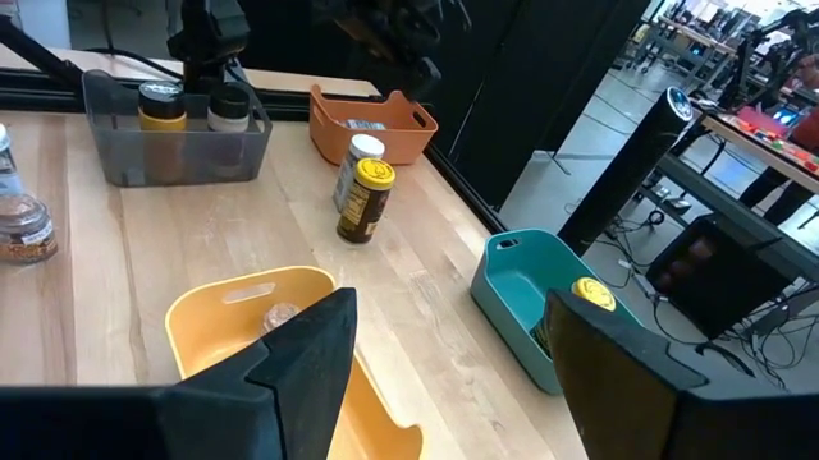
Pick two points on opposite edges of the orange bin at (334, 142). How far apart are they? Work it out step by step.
True span ≈ 20.3 cm
Edges: (310, 124), (434, 132)
Span in the image = sqrt((434 - 310)^2 + (132 - 124)^2) = 124 px
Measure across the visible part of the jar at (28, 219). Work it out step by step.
True span ≈ 6.1 cm
Edges: (28, 196), (28, 262)
Span in the image = 262 - 196 = 66 px
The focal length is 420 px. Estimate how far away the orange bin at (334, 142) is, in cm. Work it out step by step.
Distance from the camera = focal length * true span / span in the image = 420 * 20.3 / 124 = 68.8 cm
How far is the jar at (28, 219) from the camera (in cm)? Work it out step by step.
Distance from the camera = focal length * true span / span in the image = 420 * 6.1 / 66 = 38.8 cm
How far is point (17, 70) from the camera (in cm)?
53.9
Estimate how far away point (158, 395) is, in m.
0.036
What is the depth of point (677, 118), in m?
1.350
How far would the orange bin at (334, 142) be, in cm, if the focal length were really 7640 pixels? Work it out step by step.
Distance from the camera = focal length * true span / span in the image = 7640 * 20.3 / 124 = 1250.7 cm
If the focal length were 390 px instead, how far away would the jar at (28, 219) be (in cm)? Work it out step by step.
Distance from the camera = focal length * true span / span in the image = 390 * 6.1 / 66 = 36.0 cm
